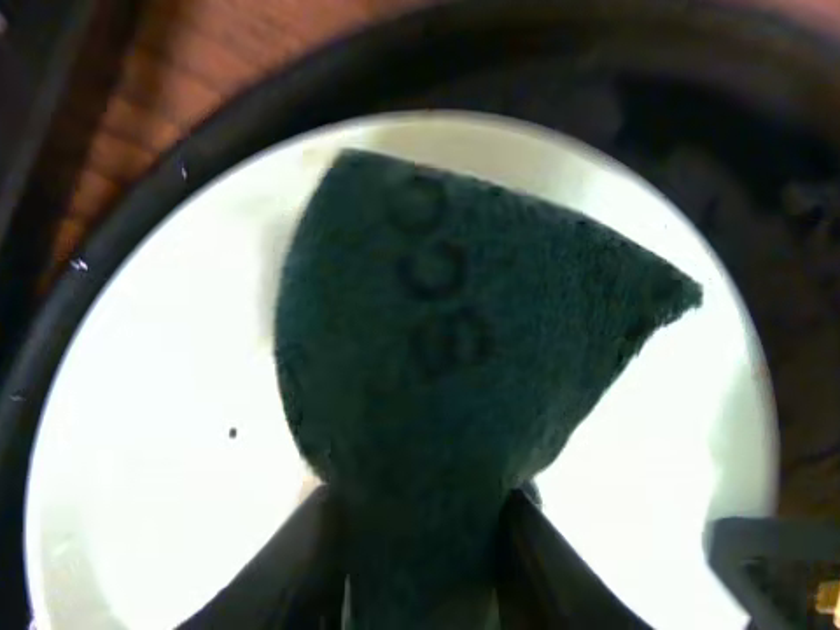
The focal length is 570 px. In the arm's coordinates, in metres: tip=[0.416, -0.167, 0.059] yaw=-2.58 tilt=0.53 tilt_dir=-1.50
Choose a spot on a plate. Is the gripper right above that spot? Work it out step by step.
Plate: pixel (172, 478)
Spot straight below the gripper: (413, 517)
Error right in the image ~ -0.045 m
Error up in the image ~ -0.006 m (measured in the arm's xy plane; from this camera angle, the point appears above the landing spot)
Image right, in the arm's axes = (cos(yaw), sin(yaw)) = (cos(-2.58), sin(-2.58)) = (-0.846, -0.533)
Image up, in the arm's axes = (-sin(yaw), cos(yaw)) = (0.533, -0.846)
Move = error right * image right + error up * image up = -0.045 * (-0.846, -0.533) + (-0.006) * (0.533, -0.846) = (0.035, 0.029) m
Goal = tip + move = (0.416, -0.167) + (0.035, 0.029) = (0.451, -0.138) m
Length of the move = sqrt(0.035**2 + 0.029**2) = 0.045 m
Lined up (within 0.02 m)? 0.045 >= 0.02, so no
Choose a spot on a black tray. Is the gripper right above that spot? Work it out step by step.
Black tray: pixel (818, 172)
Spot straight below the gripper: (413, 517)
Error right in the image ~ 0.152 m
Error up in the image ~ 0.083 m
Image right, in the arm's axes = (cos(yaw), sin(yaw)) = (cos(-2.58), sin(-2.58)) = (-0.846, -0.533)
Image up, in the arm's axes = (-sin(yaw), cos(yaw)) = (0.533, -0.846)
Move = error right * image right + error up * image up = 0.152 * (-0.846, -0.533) + 0.083 * (0.533, -0.846) = (-0.084, -0.151) m
Goal = tip + move = (0.416, -0.167) + (-0.084, -0.151) = (0.332, -0.318) m
Length of the move = sqrt((-0.084)**2 + (-0.151)**2) = 0.173 m
Lined up (within 0.02 m)? 0.173 >= 0.02, so no
